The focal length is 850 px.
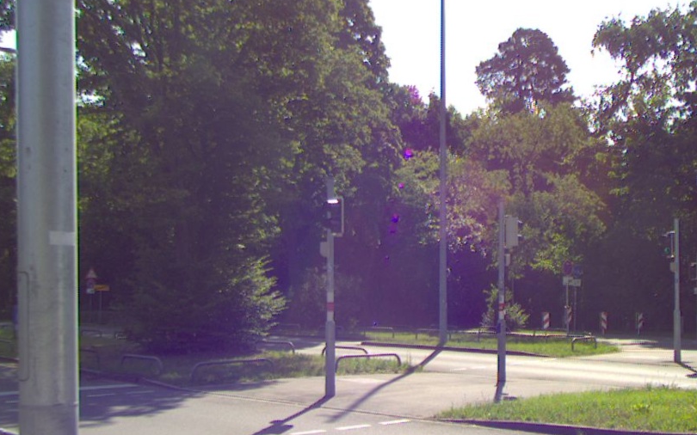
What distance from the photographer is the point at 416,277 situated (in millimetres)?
54482

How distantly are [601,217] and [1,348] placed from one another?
26929 millimetres

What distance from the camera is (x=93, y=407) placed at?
41.6ft

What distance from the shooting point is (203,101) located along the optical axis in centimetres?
2342

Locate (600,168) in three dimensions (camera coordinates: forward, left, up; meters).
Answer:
(49.16, -14.54, 2.69)

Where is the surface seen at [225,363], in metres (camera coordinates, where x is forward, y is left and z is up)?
(19.03, 2.76, -3.16)

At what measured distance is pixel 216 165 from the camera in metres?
24.6

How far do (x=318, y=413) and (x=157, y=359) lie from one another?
9.29 meters

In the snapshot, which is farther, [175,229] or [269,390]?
[175,229]

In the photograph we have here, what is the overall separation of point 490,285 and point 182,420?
4355 cm

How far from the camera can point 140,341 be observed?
75.8 feet

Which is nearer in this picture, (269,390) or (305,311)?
(269,390)

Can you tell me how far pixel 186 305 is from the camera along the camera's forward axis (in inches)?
870

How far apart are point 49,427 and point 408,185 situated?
41411 mm

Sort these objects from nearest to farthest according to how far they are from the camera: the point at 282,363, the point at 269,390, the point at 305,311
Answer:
the point at 269,390
the point at 282,363
the point at 305,311

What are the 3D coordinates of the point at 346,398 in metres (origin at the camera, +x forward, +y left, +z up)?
(13.21, 0.03, -2.73)

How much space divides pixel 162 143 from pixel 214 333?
6.19m

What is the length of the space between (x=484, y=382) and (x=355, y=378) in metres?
2.51

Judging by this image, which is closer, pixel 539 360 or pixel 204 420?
pixel 204 420

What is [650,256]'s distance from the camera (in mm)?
43605

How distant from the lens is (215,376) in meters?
16.3

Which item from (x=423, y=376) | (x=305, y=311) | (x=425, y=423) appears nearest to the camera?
(x=425, y=423)

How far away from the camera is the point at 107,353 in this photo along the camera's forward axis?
22208mm
